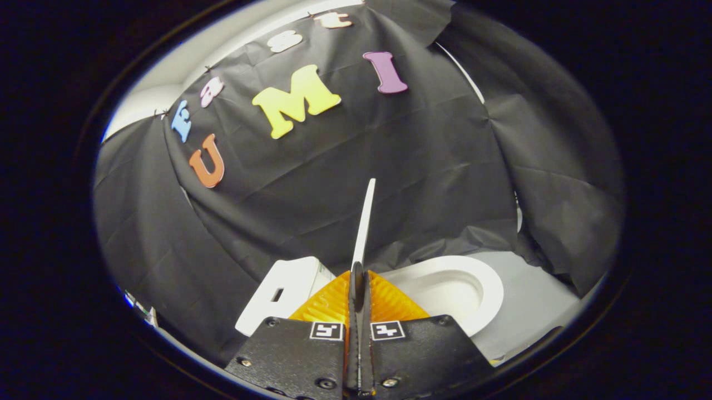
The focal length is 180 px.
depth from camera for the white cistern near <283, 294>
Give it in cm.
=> 39.0
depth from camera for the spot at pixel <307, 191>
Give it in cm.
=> 92.2
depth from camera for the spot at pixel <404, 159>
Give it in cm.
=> 87.2
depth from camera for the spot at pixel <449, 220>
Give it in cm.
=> 100.9
